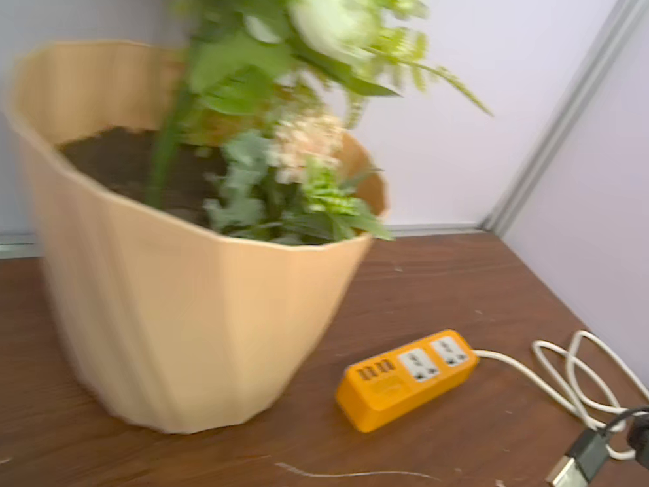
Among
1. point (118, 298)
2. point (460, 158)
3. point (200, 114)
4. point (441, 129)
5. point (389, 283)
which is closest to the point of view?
point (118, 298)

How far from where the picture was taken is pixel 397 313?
507mm

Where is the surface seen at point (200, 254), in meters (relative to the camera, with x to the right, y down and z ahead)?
(-0.052, 0.007, 0.217)

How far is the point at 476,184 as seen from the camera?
28.26 inches

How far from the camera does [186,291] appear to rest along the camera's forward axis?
0.232m

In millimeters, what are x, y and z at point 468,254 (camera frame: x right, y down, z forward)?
(232, 17, 680)

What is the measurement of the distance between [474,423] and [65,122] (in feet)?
1.268

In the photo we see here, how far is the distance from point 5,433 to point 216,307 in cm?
17.1

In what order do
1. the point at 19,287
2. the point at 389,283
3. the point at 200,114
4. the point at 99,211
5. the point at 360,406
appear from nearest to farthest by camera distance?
the point at 99,211
the point at 200,114
the point at 360,406
the point at 19,287
the point at 389,283

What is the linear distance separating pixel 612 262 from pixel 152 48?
2.108 feet

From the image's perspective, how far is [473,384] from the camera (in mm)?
455

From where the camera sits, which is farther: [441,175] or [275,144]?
[441,175]

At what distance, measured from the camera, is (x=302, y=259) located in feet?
0.744

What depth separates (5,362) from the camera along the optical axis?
0.345 m

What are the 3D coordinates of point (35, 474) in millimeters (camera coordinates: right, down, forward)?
(-164, 128, 292)

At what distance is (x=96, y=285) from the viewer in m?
0.247

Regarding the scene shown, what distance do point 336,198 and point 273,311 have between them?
67mm

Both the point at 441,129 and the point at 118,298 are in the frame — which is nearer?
the point at 118,298

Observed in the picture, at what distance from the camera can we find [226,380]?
28.4cm

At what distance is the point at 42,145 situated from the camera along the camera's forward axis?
22.4 centimetres

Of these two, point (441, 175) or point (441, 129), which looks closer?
point (441, 129)

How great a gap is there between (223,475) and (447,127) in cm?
48.3

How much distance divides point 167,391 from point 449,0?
17.70 inches
